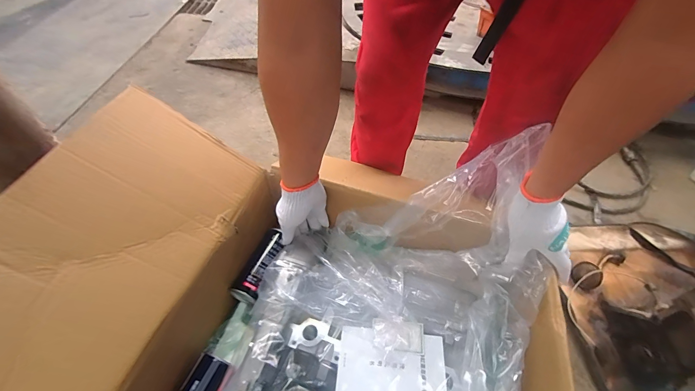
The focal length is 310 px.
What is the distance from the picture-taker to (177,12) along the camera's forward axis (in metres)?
1.718

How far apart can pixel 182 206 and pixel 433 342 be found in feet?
1.597

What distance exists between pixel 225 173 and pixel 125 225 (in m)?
0.178

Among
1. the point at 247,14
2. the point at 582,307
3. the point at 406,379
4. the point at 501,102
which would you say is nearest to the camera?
the point at 406,379

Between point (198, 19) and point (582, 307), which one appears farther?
point (198, 19)

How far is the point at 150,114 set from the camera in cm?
50.6

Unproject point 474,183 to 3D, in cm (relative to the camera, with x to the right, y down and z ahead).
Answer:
(21.5, -2.0, 53.0)

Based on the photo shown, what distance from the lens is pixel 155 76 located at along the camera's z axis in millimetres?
1357

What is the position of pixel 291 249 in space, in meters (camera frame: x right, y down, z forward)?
(-0.107, 0.102, 0.591)

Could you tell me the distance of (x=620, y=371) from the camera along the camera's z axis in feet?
2.245

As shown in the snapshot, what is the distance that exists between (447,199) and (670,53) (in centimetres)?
30.9

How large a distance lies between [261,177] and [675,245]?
3.709 feet

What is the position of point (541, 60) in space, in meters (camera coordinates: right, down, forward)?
(0.294, -0.205, 0.475)

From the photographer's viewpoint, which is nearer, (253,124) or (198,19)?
(253,124)

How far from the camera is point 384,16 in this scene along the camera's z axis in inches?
19.80

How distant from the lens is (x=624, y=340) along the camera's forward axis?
0.711 metres

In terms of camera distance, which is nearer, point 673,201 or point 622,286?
point 622,286

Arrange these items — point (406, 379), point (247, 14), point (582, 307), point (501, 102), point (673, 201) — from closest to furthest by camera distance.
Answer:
point (406, 379) → point (501, 102) → point (582, 307) → point (673, 201) → point (247, 14)

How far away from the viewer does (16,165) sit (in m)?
0.476

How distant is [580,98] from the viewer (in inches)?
14.25

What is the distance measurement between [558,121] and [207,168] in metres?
0.554

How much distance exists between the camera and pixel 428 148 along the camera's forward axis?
1157 millimetres

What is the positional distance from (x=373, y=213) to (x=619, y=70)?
38.3 centimetres
